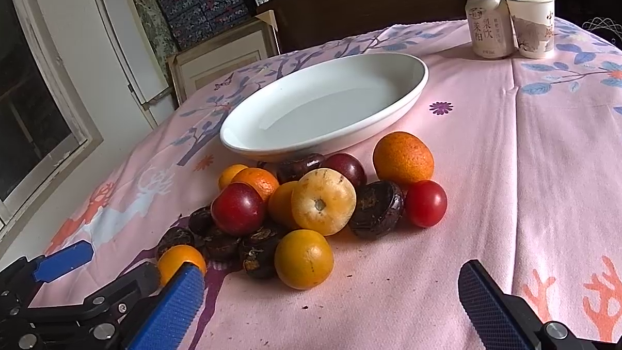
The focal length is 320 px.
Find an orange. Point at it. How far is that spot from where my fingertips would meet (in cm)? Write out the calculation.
Where the fingertips would meet: pixel (335, 262), depth ≈ 12.9 cm
Orange: pixel (303, 259), depth ≈ 18.1 cm
Ahead = object depth - fingertip depth = 18.1 - 12.9 = 5.2 cm
Right of the fingertips ≈ -1.9 cm
Down from the fingertips ≈ 1.3 cm
Total distance = √(ahead² + right² + down²) = √(5.2² + (-1.9)² + 1.3²) = 5.7 cm
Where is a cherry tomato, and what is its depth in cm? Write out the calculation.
Position in the image: (426, 201)
Edges: (426, 180), (426, 227)
Apparent size = 227 - 180 = 47 px
Real size ≈ 3.0 cm
Depth = focal length × real size / apparent size = 320 × 3.0 / 47 = 20.4 cm
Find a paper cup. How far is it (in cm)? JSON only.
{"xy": [532, 8], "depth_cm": 29.6}
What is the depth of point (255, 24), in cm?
123.6
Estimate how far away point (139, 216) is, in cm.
34.8
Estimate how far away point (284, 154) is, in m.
0.281
